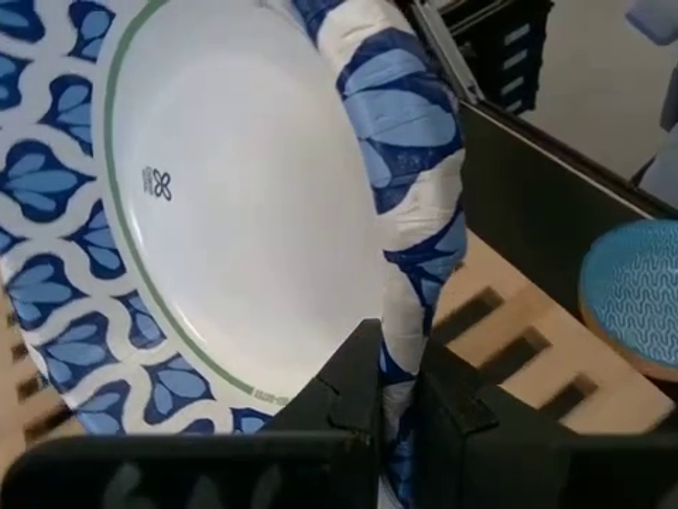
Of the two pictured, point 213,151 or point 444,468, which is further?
point 213,151

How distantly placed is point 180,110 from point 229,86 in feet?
0.082

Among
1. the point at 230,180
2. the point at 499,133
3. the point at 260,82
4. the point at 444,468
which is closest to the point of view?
the point at 444,468

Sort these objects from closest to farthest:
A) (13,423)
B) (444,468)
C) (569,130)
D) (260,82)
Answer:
(444,468) → (260,82) → (13,423) → (569,130)

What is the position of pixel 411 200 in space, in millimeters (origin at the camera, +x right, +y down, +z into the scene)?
(11, -8, 71)

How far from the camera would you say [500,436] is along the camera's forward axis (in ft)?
0.180

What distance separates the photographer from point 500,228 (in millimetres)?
429

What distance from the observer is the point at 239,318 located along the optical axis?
0.162 meters

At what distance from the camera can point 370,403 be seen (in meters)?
0.066

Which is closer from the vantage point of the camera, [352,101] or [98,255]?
[352,101]

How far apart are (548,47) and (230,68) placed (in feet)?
6.879

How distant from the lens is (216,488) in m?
0.036

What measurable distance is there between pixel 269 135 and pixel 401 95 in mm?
76

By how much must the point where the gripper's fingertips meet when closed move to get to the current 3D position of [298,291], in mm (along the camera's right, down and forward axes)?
(-24, -8, 34)

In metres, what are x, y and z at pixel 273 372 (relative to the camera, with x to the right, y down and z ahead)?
(-0.022, 0.040, 0.154)

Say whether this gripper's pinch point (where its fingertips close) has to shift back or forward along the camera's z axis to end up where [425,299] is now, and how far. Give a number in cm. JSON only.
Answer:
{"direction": "back", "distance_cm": 3.5}

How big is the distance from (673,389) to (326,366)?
0.343m

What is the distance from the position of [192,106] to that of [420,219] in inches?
4.31

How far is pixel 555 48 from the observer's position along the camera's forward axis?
185.0cm

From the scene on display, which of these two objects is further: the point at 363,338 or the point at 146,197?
the point at 146,197

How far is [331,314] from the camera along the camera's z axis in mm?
135

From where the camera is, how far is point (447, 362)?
0.262 ft

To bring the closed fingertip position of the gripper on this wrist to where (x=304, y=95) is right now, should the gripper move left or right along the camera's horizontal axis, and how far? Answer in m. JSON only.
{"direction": "left", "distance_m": 0.021}

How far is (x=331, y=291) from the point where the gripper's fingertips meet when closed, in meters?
0.030

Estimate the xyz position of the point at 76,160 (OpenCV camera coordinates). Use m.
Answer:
(-0.098, -0.035, 0.171)

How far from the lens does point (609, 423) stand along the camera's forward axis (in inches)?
6.68

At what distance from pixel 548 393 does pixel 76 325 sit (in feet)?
0.605
